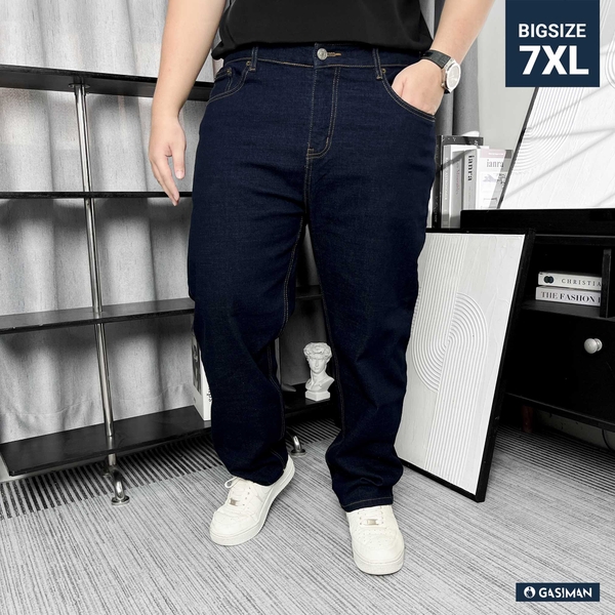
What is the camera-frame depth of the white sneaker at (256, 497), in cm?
141.1
